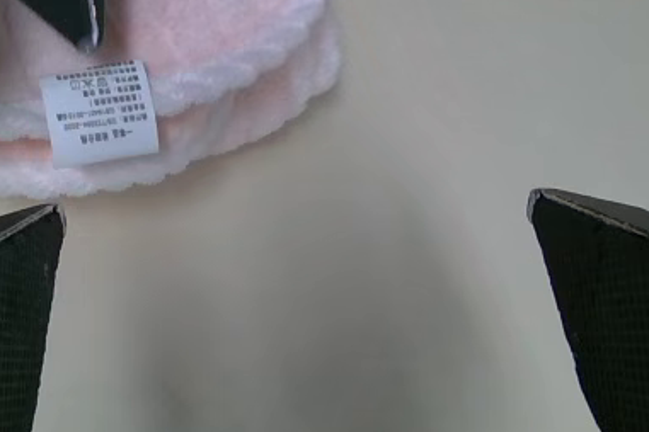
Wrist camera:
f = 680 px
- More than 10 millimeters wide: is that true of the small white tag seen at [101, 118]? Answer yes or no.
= Yes.
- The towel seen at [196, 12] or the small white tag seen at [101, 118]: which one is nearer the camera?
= small white tag
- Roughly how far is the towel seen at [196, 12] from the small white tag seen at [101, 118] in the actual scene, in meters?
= 0.056
